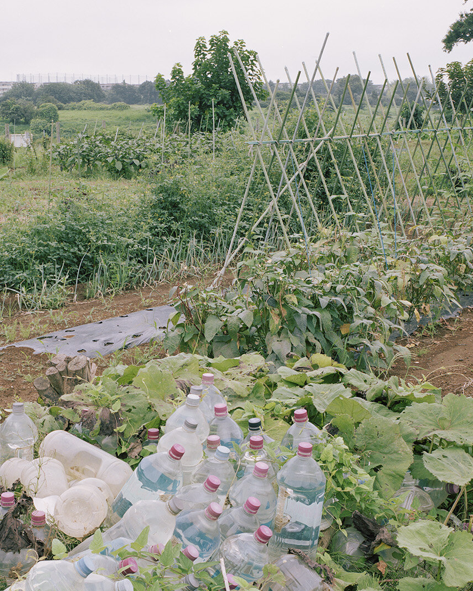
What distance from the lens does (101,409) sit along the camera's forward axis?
10.3 ft

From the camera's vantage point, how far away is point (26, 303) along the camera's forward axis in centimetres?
744

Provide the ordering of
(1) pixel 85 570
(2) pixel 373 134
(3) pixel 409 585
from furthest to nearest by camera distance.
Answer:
(2) pixel 373 134, (3) pixel 409 585, (1) pixel 85 570

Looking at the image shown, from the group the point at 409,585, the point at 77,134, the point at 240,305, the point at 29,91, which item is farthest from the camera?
the point at 29,91

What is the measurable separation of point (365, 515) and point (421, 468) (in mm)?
397

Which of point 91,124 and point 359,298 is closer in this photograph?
point 359,298

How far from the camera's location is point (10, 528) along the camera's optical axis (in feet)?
7.56

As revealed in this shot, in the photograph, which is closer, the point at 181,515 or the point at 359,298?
the point at 181,515

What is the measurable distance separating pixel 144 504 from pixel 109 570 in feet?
1.26

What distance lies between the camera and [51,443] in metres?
3.01

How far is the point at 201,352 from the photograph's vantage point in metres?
4.67

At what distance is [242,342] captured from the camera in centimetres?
475

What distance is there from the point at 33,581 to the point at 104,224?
715 cm

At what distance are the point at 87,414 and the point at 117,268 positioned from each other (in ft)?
17.3

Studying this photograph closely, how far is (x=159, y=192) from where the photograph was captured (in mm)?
9914

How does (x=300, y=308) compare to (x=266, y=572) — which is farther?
(x=300, y=308)

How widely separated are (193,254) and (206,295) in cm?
441

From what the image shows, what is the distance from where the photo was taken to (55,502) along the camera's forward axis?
2.62m

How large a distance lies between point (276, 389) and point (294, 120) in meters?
9.82

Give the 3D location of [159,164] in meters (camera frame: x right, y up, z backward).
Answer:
(-1.34, 2.18, -13.75)

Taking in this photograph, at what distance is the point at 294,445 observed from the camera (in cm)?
251

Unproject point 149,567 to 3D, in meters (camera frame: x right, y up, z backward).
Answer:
(-0.23, -0.71, -1.94)

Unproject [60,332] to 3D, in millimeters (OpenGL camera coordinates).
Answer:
(-1463, -309, -6355)
